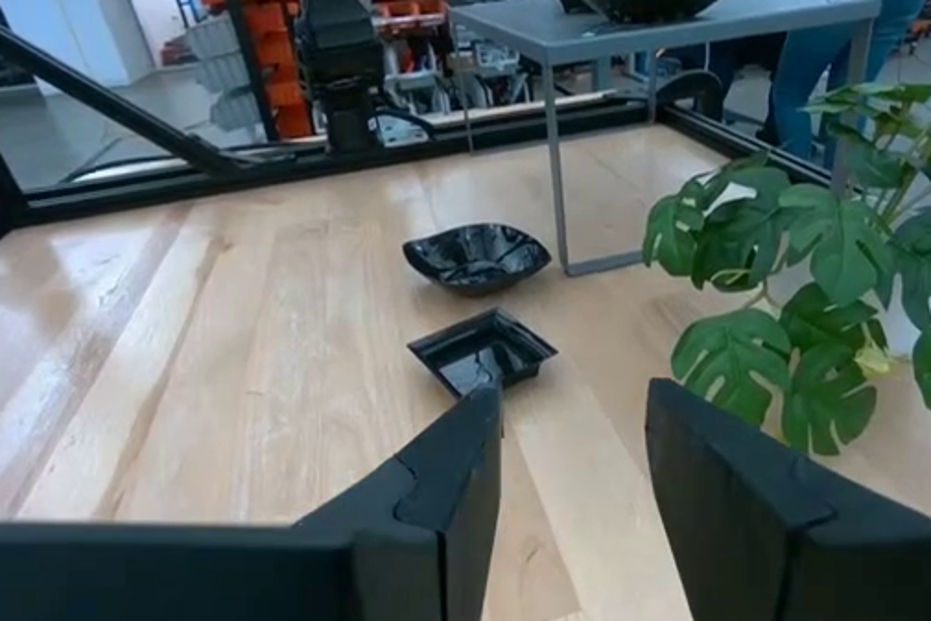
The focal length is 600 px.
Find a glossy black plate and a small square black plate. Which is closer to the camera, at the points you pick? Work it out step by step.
Glossy black plate: pixel (478, 258), depth ≈ 42.0 cm
Small square black plate: pixel (485, 351), depth ≈ 34.0 cm
Depths: 34.0 < 42.0
Answer: small square black plate
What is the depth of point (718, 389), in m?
0.23
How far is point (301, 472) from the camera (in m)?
0.28
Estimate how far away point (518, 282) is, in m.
0.42
